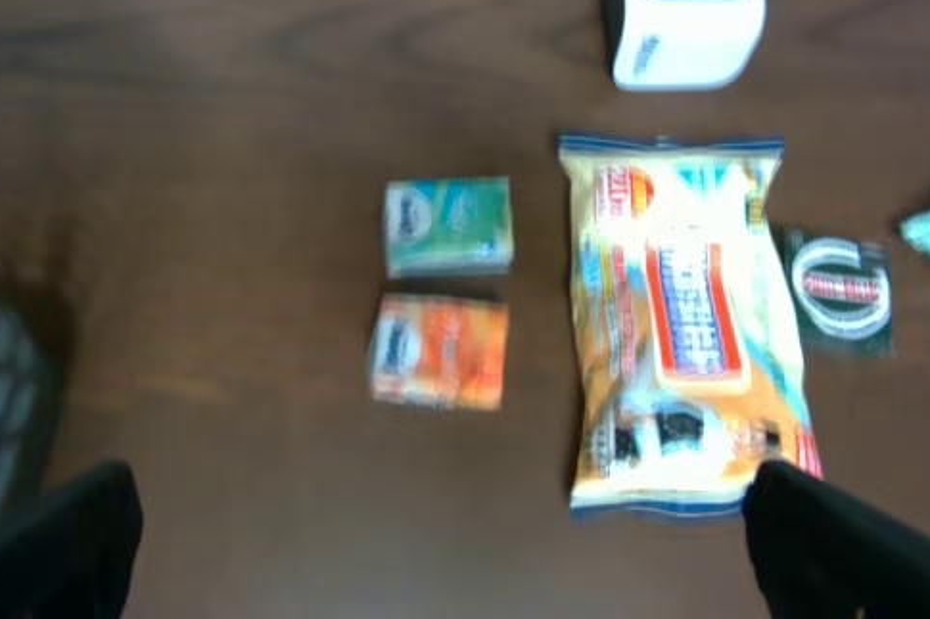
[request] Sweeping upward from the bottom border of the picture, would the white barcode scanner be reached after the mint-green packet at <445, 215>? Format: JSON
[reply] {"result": "yes"}
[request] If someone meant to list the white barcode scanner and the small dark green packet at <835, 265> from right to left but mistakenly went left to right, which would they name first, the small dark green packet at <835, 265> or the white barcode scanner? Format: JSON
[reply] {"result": "the white barcode scanner"}
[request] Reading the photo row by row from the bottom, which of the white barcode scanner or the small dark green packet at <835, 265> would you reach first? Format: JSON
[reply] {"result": "the small dark green packet"}
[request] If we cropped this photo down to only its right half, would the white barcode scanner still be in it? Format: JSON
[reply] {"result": "yes"}
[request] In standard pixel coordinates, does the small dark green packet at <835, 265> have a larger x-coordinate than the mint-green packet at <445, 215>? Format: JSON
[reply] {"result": "yes"}
